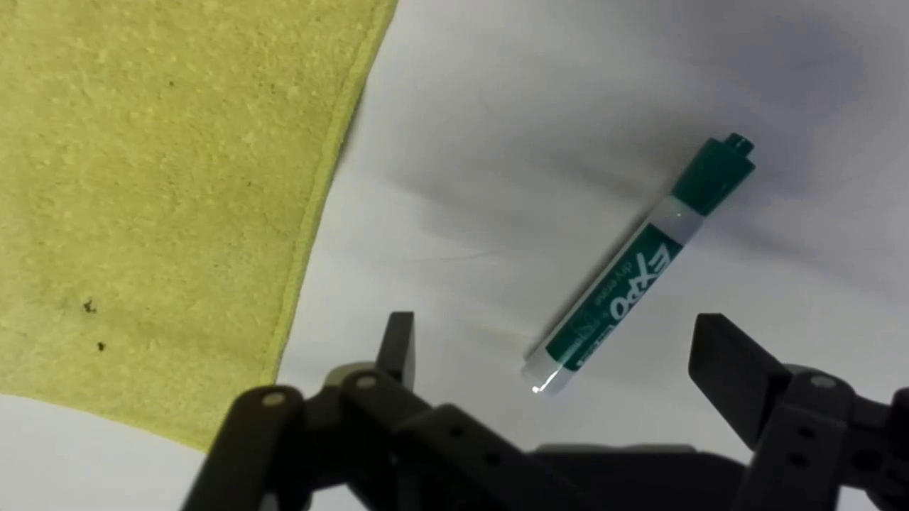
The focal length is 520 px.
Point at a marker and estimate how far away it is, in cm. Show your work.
Position in the image: (633, 273)
Edge pixels: (531, 383), (745, 138)
Size in pixels = √((745 - 531)² + (383 - 138)²) = 325 px
Physical size ≈ 12.6 cm
Distance = focal length · physical size / size in pixels = 520 · 12.6 / 325 = 20.2 cm
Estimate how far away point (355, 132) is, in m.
0.192
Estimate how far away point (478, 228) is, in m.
0.205
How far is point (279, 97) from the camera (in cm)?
18.2
